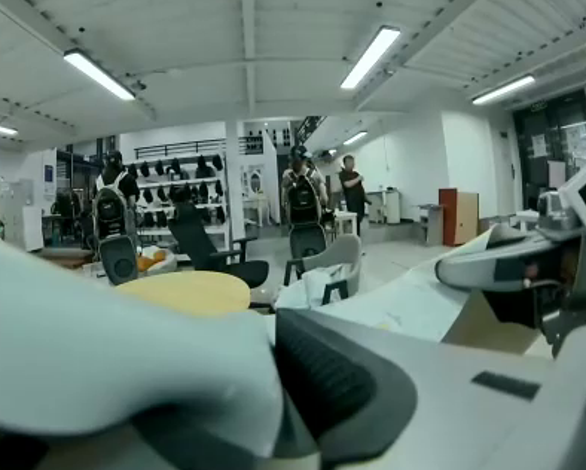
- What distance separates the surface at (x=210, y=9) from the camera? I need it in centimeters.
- 136.3 cm
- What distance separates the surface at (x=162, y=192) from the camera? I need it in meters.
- 3.144 m
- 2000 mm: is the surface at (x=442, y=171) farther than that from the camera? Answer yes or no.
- yes
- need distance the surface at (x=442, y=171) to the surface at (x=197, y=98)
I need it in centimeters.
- 451.7 cm
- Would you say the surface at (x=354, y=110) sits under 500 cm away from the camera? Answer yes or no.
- yes
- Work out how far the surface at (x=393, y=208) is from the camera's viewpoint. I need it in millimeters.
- 4861 mm
